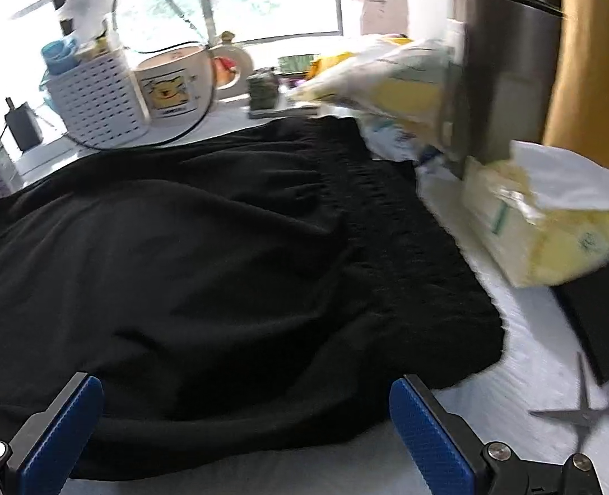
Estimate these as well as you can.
In this picture, how far from the camera is the spot at pixel (159, 435)? -> Around 0.111 m.
As seen in the photo, which lies farther from the camera: the white perforated basket at (98, 102) or the pants at (182, 276)? -> The white perforated basket is more distant.
What is the depth value of the cartoon mug at (174, 86)? -> Around 0.339 m.
which of the spot at pixel (87, 255) and the gathered elastic waistband at (403, 247) does the camera see from farther away -> The spot at pixel (87, 255) sits farther back.
